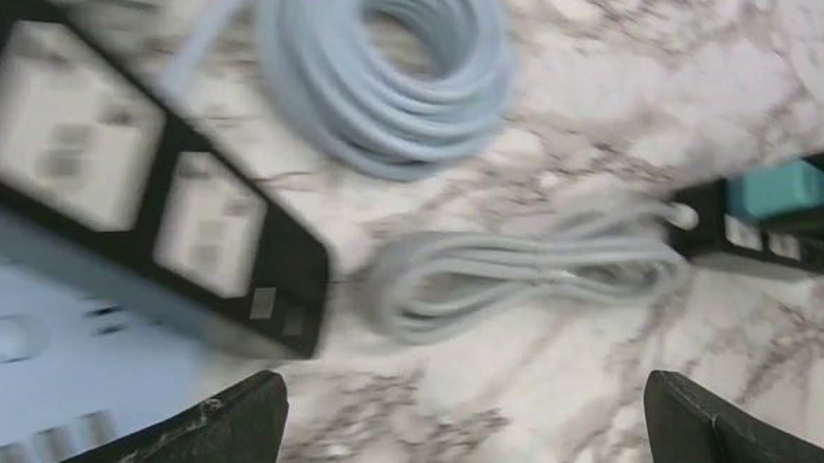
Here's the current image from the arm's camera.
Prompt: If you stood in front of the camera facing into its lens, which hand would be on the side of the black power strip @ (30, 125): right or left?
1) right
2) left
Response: 1

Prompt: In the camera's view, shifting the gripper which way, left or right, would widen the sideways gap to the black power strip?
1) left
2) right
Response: 2

